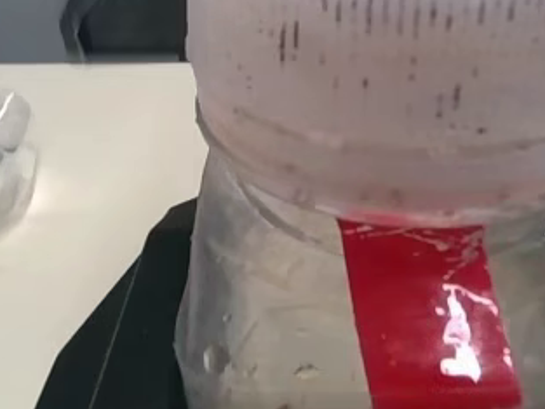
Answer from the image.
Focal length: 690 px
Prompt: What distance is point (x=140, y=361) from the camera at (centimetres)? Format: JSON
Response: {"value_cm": 6.5}

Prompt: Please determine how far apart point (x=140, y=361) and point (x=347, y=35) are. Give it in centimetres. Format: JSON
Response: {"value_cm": 3.5}

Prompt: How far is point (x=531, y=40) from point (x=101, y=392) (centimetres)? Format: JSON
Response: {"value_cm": 4.7}

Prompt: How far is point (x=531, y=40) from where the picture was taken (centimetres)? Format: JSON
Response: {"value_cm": 5.2}

